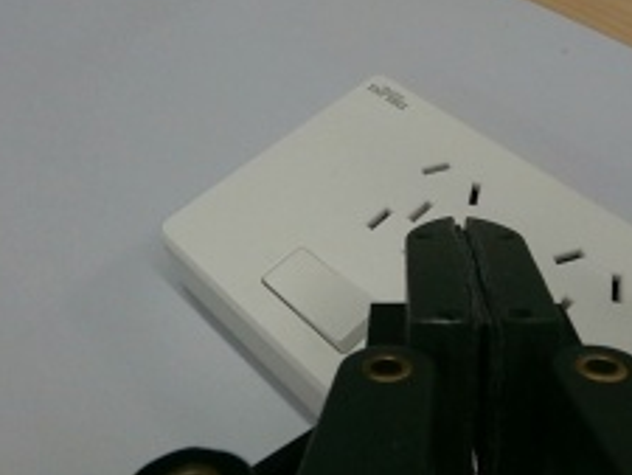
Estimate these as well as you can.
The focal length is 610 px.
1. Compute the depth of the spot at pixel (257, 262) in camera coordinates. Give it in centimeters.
16
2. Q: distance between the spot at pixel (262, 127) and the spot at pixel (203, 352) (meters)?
0.09
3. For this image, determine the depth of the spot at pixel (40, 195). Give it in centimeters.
21
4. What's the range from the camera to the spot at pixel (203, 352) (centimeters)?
17
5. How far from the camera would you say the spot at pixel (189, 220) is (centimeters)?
17
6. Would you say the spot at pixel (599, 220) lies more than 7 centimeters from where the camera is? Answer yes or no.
yes
